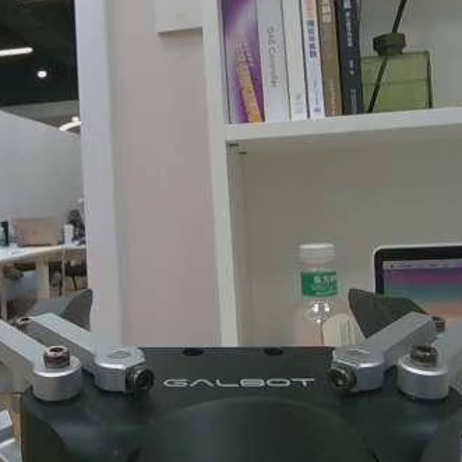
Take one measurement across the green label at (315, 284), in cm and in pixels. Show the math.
Real size: about 3.9 cm
Edge pixels: (302, 284), (337, 284)
Apparent size = 337 - 302 = 35 px
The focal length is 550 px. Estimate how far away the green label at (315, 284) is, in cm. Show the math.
Depth = focal length * real size / apparent size = 550 * 3.9 / 35 = 61.3 cm
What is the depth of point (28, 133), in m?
6.489
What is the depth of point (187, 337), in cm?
87.1
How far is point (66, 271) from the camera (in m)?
5.355
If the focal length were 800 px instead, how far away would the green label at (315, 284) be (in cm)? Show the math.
Depth = focal length * real size / apparent size = 800 * 3.9 / 35 = 89.1 cm
